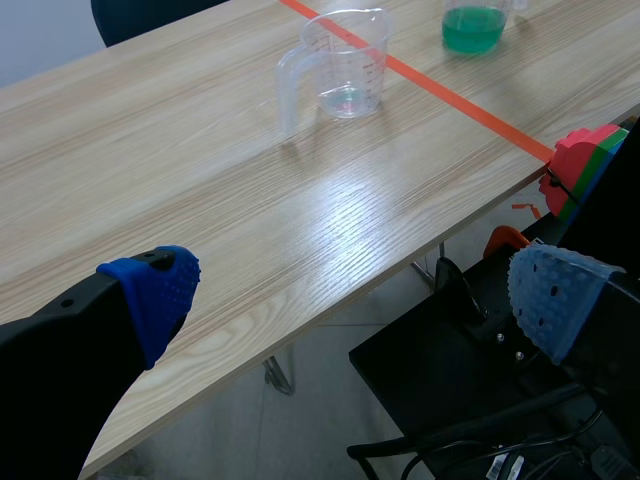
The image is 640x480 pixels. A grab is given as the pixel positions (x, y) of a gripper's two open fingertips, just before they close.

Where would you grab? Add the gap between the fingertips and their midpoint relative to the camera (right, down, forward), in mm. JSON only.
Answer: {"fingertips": [[442, 294], [472, 277]], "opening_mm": 48, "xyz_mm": [187, 52, 544]}

